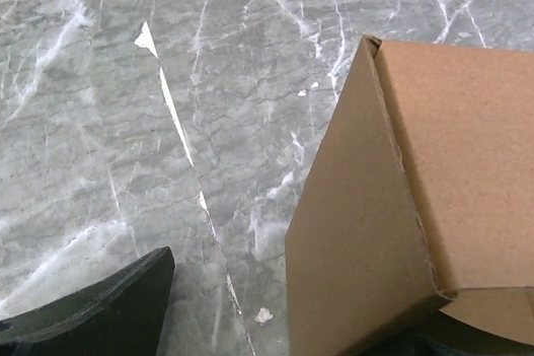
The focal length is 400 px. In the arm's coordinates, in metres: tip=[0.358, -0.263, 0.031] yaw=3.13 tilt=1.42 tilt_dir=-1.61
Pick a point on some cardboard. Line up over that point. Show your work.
Cardboard: pixel (447, 193)
Spot straight below the gripper: (246, 276)
Offset right in the image ≈ 0.024 m
Offset up in the image ≈ -0.022 m, ignoring height (the point only appears above the landing spot because of the viewpoint)
Image right, in the arm's axes = (cos(yaw), sin(yaw)) = (cos(3.13), sin(3.13)) = (-1.000, 0.012)
Image up, in the arm's axes = (-sin(yaw), cos(yaw)) = (-0.012, -1.000)
Move = offset right × image right + offset up × image up = 0.024 × (-1.000, 0.012) + (-0.022) × (-0.012, -1.000) = (-0.024, 0.022) m
Target = tip + move = (0.358, -0.263) + (-0.024, 0.022) = (0.334, -0.241) m
Distance to move = √((-0.024)² + 0.022²) = 0.033 m
Lined up already (within 0.02 m)? 0.033 ≥ 0.02, so no
